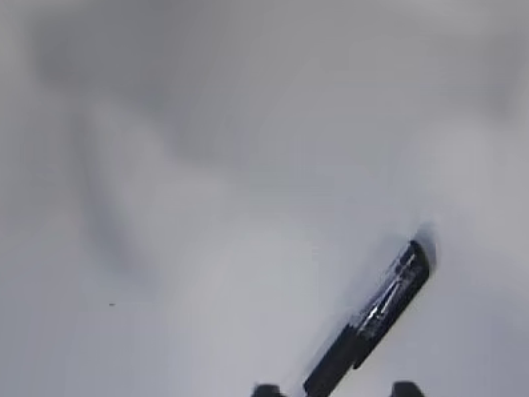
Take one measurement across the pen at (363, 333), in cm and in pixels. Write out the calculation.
Physical size ≈ 1.3 cm
Opposite edges: (348, 322), (377, 344)
Size in pixels = √((377 - 348)² + (344 - 322)²) = 36 px
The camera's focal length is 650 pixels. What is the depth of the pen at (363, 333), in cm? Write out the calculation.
Distance from the camera = focal length · physical size / size in pixels = 650 · 1.3 / 36 = 23.5 cm
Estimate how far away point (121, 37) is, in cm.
23.0
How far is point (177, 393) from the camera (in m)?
0.259
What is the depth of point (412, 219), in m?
0.225
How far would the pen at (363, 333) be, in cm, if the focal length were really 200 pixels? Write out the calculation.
Distance from the camera = focal length · physical size / size in pixels = 200 · 1.3 / 36 = 7.2 cm
